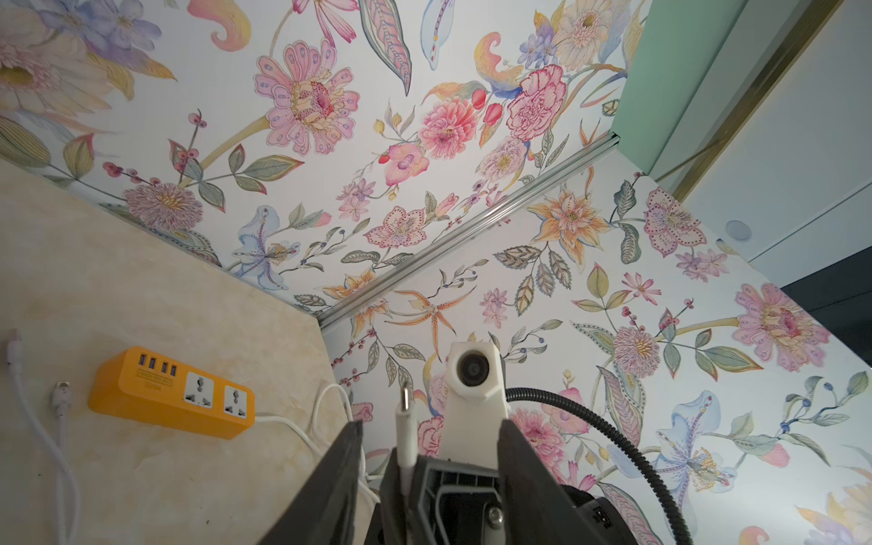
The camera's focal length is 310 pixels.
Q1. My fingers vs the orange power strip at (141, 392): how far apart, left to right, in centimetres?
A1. 26.8 centimetres left, more or less.

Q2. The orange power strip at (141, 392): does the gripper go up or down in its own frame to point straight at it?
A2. Move the gripper down.

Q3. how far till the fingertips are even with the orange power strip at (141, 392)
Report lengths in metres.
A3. Looks like 0.140 metres.

